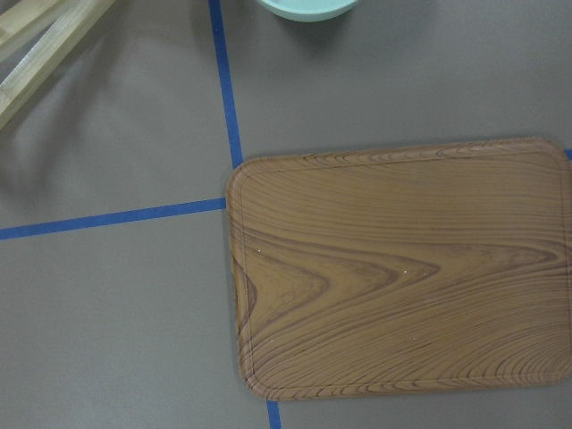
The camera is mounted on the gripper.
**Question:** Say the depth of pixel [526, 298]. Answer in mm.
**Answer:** 352 millimetres

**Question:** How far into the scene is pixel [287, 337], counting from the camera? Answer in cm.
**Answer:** 36.0 centimetres

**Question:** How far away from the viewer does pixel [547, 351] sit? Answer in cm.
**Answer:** 35.2 centimetres

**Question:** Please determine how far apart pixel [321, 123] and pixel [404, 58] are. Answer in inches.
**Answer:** 3.7 inches

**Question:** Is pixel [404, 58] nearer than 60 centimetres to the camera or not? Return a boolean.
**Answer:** true

